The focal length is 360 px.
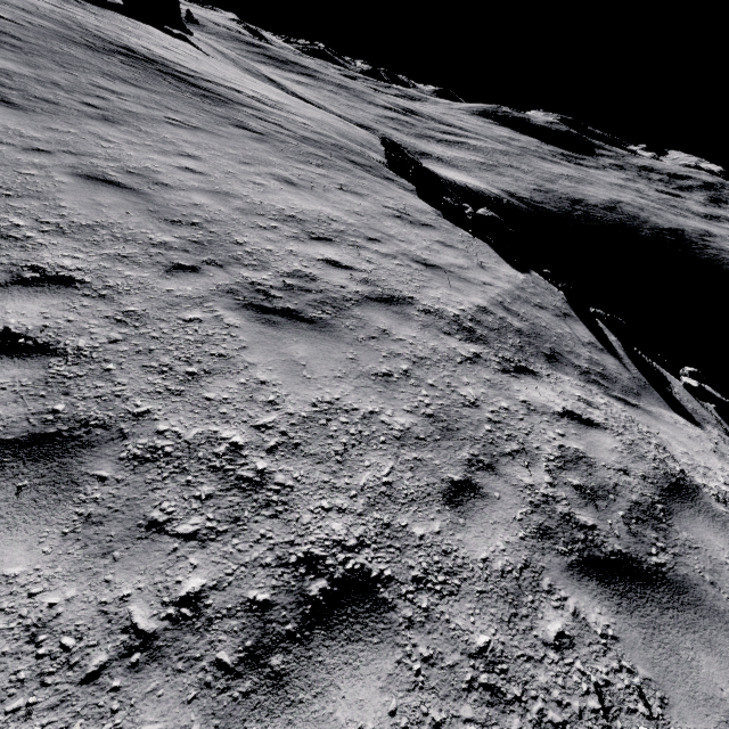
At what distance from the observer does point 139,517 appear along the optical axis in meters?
2.26

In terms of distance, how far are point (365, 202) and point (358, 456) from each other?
809 cm

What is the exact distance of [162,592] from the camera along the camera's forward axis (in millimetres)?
2002

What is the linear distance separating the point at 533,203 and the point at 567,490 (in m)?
73.8

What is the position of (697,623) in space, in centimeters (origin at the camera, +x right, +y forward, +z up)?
(252, 276, -196)

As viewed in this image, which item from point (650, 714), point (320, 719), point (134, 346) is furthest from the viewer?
point (134, 346)

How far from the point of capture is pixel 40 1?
17.8 m

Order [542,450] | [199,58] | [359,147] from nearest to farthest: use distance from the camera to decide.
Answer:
[542,450]
[359,147]
[199,58]

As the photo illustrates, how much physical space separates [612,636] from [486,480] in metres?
1.28

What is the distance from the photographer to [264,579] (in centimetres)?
219

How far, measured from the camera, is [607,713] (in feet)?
7.04

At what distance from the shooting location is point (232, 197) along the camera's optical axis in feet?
22.7

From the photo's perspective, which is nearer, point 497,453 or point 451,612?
point 451,612

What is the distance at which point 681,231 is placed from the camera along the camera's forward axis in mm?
72500

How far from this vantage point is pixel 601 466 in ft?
12.6

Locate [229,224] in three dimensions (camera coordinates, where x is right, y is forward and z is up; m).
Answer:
(-2.20, 5.95, 2.28)

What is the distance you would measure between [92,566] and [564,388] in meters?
5.56

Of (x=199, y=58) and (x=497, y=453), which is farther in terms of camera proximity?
(x=199, y=58)

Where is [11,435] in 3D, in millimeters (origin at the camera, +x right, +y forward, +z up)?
(-2350, 2430, -475)

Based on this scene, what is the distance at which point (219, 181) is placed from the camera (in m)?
7.38

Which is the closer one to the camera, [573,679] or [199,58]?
[573,679]

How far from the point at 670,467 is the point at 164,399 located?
553 centimetres

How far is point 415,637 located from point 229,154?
10492mm
